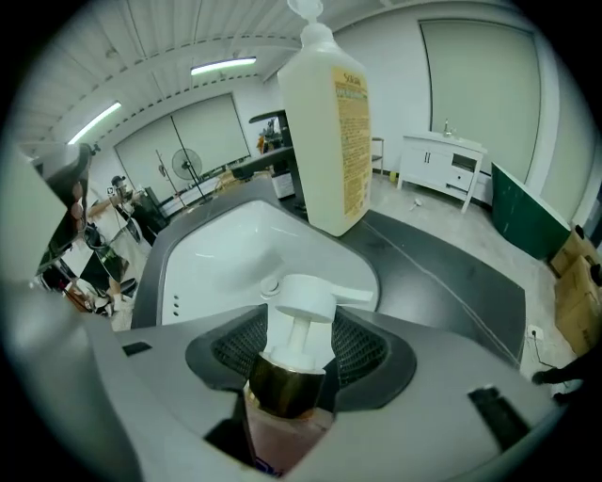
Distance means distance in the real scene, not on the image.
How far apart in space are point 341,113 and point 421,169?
210.2 centimetres

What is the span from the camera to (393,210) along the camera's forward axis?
146.7 cm

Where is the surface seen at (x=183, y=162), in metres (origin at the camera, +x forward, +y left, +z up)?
(2.735, 2.968, 1.931)

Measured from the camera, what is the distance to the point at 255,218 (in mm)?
363

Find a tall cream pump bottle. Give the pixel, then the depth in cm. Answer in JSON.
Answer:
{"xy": [329, 123], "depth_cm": 11.8}

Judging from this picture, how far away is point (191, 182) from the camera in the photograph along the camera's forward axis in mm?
3283

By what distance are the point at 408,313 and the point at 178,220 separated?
0.68 meters

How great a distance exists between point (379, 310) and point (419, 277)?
2.65 inches

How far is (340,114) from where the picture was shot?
11.2 cm

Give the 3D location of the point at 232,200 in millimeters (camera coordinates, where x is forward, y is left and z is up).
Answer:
(458, 238, 131)

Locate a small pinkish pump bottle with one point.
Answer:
(299, 310)

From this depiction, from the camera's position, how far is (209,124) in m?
2.89

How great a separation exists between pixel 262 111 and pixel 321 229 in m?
5.08

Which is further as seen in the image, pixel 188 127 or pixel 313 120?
pixel 188 127

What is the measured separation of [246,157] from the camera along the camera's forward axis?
3981mm

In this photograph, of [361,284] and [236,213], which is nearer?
[361,284]

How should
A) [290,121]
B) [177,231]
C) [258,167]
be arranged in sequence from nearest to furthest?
[290,121], [258,167], [177,231]

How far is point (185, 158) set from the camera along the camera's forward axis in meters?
2.72

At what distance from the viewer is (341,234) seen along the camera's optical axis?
0.710ft
